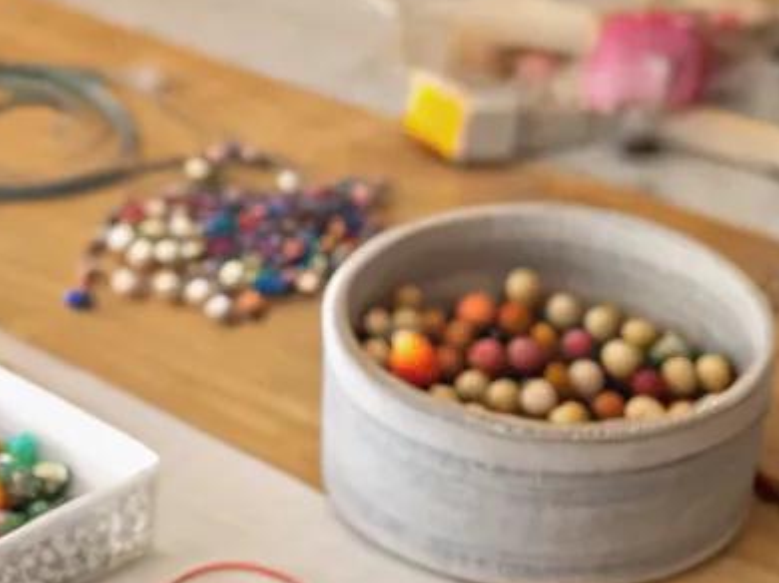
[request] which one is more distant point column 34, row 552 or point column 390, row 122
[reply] Point column 390, row 122
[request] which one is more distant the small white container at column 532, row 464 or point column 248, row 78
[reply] Point column 248, row 78
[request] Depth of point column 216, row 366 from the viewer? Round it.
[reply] 1.4 m
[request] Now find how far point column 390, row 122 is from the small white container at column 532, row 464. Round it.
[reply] 0.3 m
